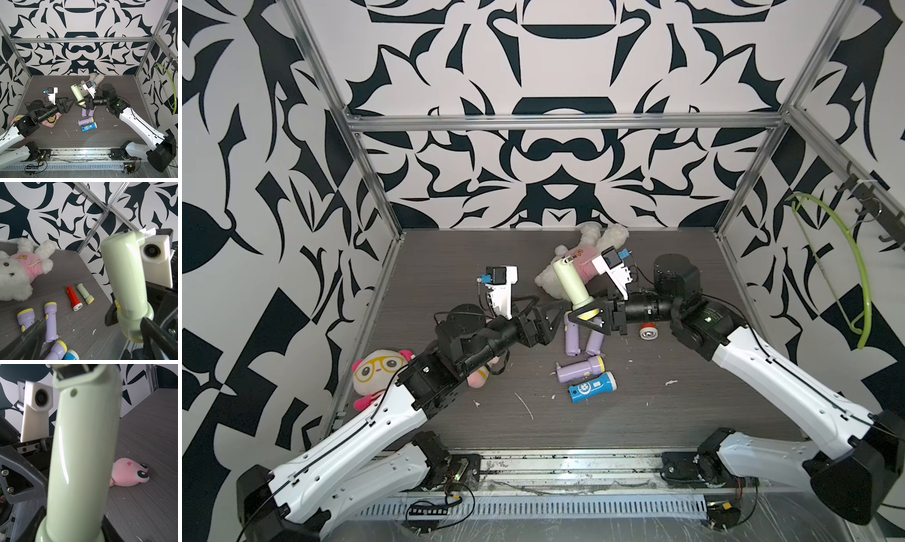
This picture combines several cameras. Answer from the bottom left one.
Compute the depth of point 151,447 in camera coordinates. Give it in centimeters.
About 46.6 cm from the camera.
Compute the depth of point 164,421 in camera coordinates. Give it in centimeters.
About 51.2 cm from the camera.
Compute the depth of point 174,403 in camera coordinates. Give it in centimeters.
About 55.0 cm from the camera.
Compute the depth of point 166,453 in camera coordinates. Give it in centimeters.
About 41.9 cm from the camera.
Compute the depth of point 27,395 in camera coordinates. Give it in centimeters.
About 12.0 cm from the camera.
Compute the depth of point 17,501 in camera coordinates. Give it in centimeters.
About 10.4 cm from the camera.
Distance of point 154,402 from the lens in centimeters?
The depth is 62.7 cm.
